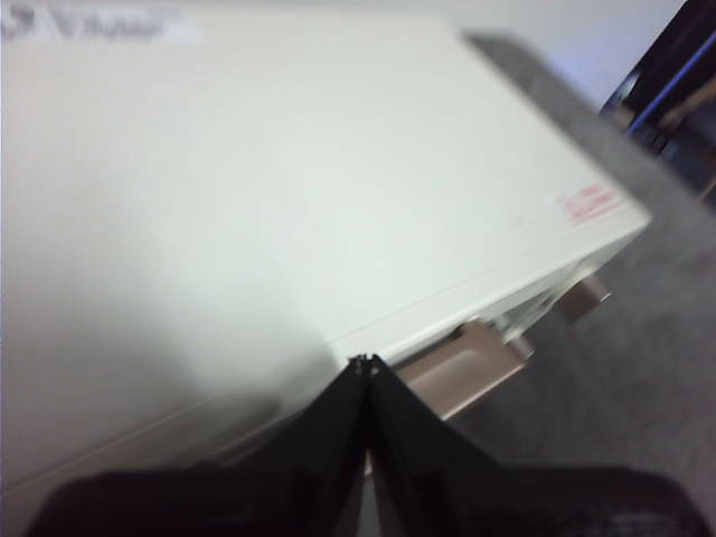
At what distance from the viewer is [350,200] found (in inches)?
8.47

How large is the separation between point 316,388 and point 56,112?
0.141 metres

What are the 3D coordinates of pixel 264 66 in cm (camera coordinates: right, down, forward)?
(-5.1, -10.1, 25.3)

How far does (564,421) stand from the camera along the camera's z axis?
0.448 meters

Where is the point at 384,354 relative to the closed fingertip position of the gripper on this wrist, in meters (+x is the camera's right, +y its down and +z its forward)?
(0.005, 0.000, 0.053)

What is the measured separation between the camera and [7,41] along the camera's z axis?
20.2cm

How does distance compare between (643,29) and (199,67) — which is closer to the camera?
(199,67)

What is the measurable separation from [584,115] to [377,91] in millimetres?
716

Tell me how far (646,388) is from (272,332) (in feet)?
1.550

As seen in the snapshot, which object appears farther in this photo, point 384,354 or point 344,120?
point 344,120

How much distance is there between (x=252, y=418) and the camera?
14.7 centimetres

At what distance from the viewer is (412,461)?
0.080 meters

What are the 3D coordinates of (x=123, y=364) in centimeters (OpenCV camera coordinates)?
(-6.8, 2.7, 14.4)

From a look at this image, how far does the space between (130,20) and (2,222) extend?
13.1cm

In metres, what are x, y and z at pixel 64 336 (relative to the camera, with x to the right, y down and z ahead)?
(-0.084, 0.019, 0.143)

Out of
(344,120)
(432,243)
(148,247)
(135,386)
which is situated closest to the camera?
(135,386)

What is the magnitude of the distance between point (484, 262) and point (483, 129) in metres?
0.103

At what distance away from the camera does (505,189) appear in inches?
10.15

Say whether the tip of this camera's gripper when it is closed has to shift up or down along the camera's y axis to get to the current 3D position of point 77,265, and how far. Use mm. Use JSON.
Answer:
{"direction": "up", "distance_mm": 31}

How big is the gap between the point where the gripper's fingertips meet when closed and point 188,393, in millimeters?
56

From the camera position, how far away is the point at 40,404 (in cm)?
13.1

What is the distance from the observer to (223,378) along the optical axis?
151 mm

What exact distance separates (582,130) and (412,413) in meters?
0.847

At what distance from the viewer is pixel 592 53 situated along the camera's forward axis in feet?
4.178

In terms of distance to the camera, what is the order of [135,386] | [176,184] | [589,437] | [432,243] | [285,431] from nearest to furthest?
[285,431] → [135,386] → [176,184] → [432,243] → [589,437]

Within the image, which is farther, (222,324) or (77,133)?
(77,133)

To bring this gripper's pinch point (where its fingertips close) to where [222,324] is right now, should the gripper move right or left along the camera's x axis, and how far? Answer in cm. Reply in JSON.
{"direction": "left", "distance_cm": 4.7}
